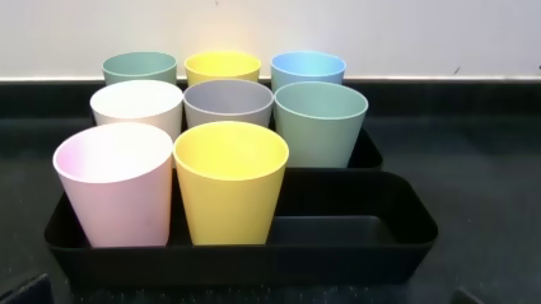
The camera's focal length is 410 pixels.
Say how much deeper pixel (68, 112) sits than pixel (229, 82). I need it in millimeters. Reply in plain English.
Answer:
Depth difference is 101 mm.
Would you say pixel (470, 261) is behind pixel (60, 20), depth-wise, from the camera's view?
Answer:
No
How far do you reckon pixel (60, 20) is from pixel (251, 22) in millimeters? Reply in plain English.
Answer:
roughly 211 mm
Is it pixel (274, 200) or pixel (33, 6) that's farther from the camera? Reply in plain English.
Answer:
Pixel (33, 6) is more distant.
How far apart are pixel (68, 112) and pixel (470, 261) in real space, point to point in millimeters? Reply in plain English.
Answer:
My estimate is 447 mm.
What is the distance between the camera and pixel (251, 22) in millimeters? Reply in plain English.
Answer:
459 mm from the camera.
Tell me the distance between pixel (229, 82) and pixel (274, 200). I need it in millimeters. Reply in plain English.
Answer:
~155 mm
